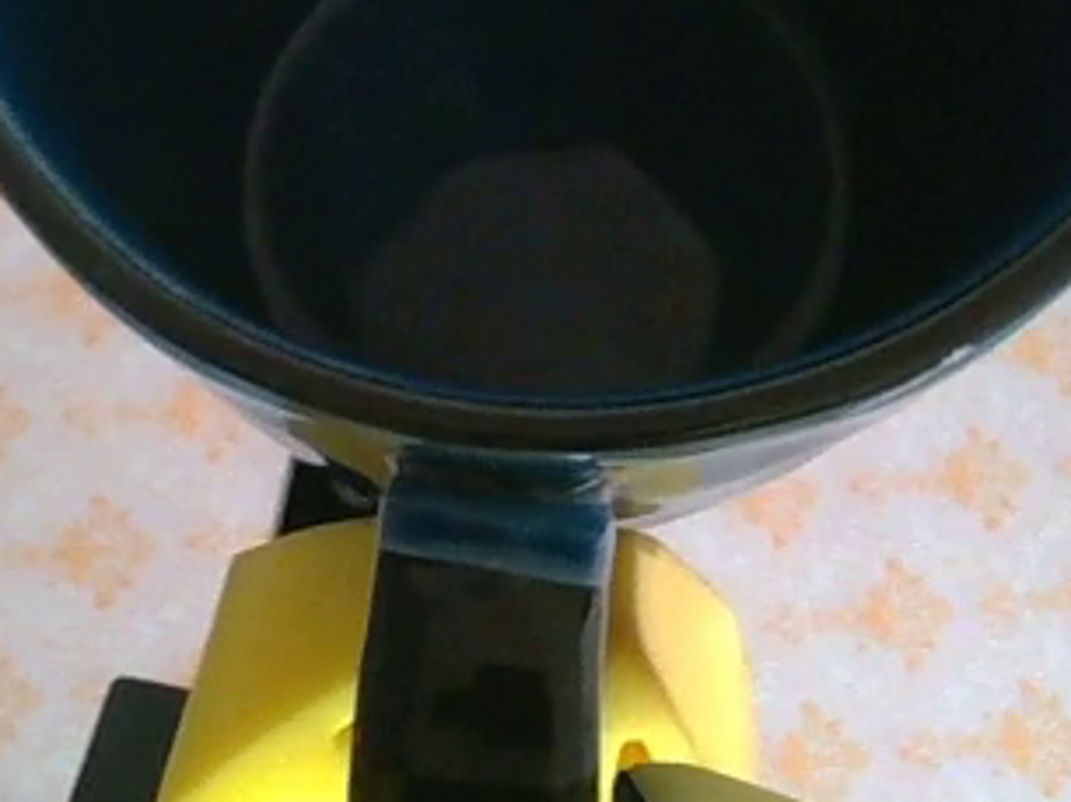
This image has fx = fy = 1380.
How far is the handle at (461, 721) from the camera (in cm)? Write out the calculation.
True size ≈ 1.5 cm
Edge pixels: (354, 715), (599, 730)
Size in the image = √((599 − 354)² + (730 − 715)²) = 245 px
Depth = focal length × true size ÷ size in the image = 1380 × 1.5 ÷ 245 = 8.4 cm
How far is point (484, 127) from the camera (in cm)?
15.6
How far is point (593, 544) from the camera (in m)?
0.09
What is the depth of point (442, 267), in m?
0.15
